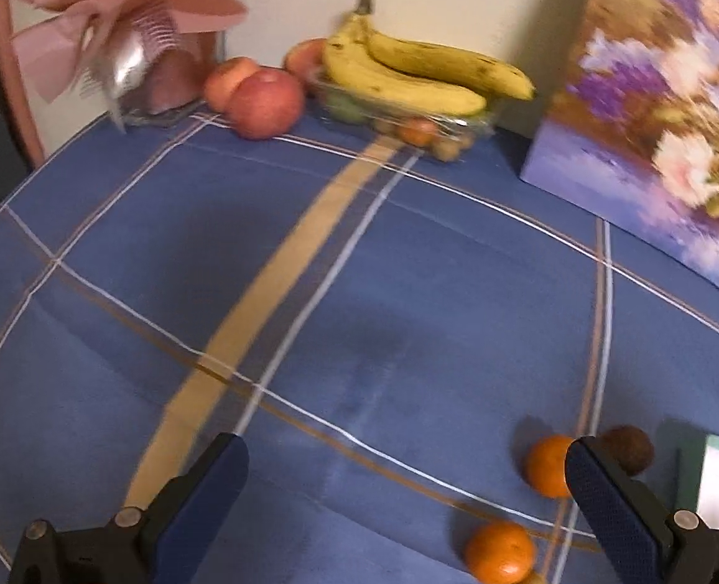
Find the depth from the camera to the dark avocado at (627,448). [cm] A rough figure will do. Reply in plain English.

It's 17 centimetres away.

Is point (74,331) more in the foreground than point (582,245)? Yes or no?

Yes.

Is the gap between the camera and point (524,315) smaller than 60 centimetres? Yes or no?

Yes.

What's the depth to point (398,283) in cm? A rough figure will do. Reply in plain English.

The camera is 25 centimetres from point (398,283).

